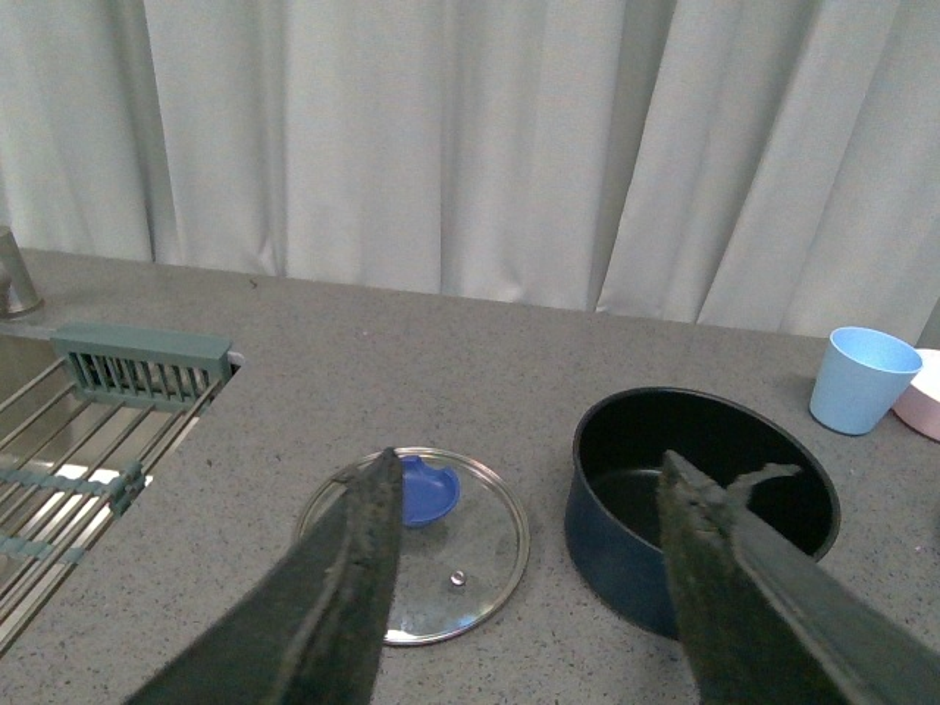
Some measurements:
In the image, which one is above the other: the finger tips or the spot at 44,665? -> the finger tips
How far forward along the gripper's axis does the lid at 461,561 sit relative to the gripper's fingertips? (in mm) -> 205
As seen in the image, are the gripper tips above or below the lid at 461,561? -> above
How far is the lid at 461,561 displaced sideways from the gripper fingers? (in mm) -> left: 15
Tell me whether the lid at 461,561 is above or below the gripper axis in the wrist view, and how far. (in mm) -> down: 258
